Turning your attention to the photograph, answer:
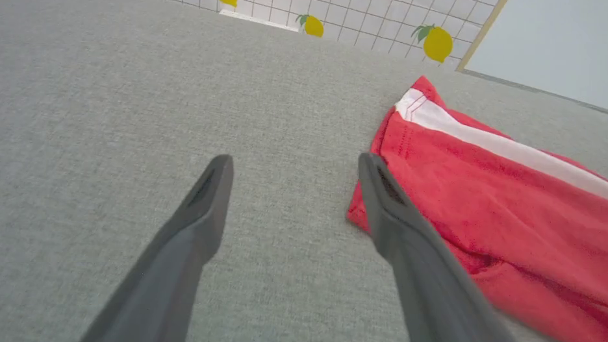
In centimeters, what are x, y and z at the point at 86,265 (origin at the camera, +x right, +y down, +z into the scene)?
(-10.3, 4.5, 14.7)

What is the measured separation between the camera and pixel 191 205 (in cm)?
8.7

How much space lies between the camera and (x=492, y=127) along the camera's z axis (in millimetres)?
302

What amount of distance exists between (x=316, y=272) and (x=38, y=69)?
0.816 ft

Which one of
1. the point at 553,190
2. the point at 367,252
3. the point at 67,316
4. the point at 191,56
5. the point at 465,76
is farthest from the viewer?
the point at 465,76

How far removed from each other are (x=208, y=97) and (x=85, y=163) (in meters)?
0.096

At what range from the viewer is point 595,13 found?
0.855m

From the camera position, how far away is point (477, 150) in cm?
25.0

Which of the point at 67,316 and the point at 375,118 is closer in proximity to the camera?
the point at 67,316

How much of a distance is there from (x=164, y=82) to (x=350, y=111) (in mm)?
151

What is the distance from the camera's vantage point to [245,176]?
0.198 m

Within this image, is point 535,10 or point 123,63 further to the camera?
point 535,10

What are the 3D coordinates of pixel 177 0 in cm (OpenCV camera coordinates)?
(-32.6, -44.1, 77.2)

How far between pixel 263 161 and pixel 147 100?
0.098 m

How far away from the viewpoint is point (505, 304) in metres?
0.185

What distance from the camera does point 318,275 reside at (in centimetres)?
17.2

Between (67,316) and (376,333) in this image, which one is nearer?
(67,316)

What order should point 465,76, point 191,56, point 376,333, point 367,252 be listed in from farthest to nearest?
point 465,76 > point 191,56 > point 367,252 > point 376,333

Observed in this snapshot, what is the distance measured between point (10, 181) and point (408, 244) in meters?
0.202

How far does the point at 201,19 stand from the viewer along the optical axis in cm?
32.4

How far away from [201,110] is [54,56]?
0.438 feet

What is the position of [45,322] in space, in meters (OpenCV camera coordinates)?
(-0.109, 0.064, 0.131)

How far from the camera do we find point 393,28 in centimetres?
78.2
